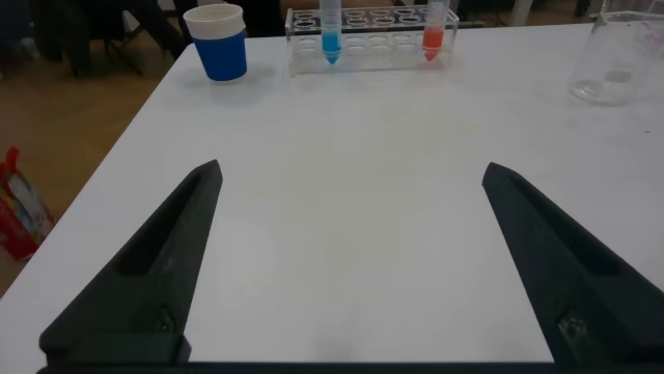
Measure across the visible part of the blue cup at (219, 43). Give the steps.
Real size ≈ 6.4 cm
Opposite edges: (196, 47), (244, 40)
Size in the image = sqrt((244 - 196)^2 + (47 - 40)^2) = 49 px
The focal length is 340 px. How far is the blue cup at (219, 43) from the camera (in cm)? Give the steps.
Distance from the camera = focal length * real size / size in the image = 340 * 6.4 / 49 = 44.4 cm
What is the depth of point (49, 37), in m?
1.926
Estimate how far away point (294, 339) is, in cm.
21.6
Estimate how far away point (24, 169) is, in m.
1.462
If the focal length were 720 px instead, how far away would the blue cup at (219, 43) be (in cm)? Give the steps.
Distance from the camera = focal length * real size / size in the image = 720 * 6.4 / 49 = 94.0 cm
